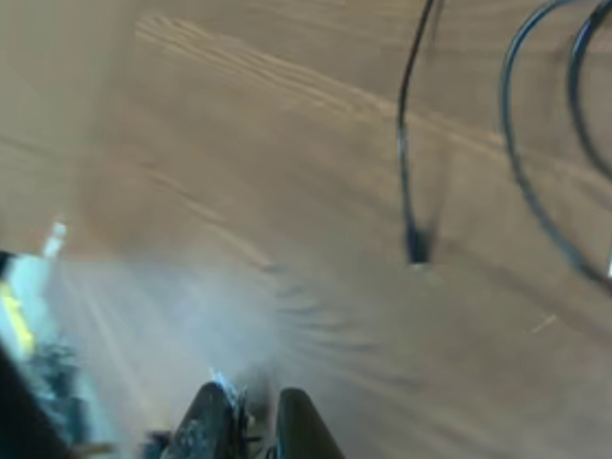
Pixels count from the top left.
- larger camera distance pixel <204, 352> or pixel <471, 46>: pixel <204, 352>
